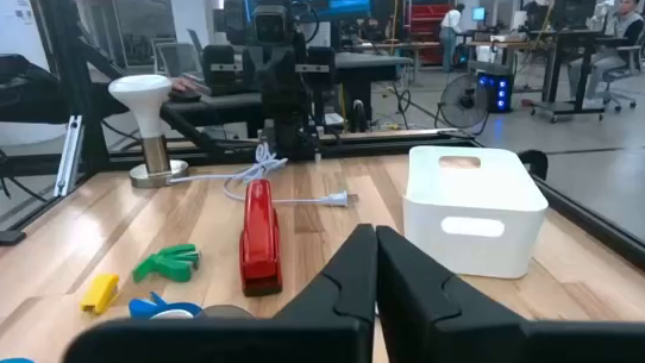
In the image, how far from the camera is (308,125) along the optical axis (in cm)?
75.7

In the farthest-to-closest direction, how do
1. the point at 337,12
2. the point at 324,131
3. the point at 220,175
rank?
the point at 337,12
the point at 324,131
the point at 220,175

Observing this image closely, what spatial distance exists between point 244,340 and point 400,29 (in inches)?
195.75

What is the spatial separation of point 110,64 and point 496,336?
791 millimetres

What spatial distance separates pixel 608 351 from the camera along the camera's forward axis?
0.04 metres

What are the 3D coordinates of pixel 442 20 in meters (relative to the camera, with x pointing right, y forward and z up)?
(1.446, 4.607, 1.941)

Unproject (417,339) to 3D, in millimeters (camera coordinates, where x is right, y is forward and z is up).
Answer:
(16, 67, -27)

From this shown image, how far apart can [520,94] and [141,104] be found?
5477 mm

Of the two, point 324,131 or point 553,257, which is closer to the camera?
point 553,257

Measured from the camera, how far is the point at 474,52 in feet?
15.24

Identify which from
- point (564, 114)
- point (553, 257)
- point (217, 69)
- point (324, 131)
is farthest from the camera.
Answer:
point (564, 114)

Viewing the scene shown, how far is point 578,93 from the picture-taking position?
4.41 meters

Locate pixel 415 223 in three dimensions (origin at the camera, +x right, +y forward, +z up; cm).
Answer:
(9.7, 39.9, -4.3)

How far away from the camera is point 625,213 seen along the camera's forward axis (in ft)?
7.83

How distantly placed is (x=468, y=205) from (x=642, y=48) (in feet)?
18.19

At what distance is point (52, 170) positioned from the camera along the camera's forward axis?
0.74 meters

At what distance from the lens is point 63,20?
0.64 meters

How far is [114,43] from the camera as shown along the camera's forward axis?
3.45m

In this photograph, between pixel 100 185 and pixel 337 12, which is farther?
pixel 337 12

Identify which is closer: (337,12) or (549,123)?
(337,12)

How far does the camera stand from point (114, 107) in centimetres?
74.1

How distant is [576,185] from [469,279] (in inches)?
118.12

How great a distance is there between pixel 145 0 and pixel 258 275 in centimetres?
377.1
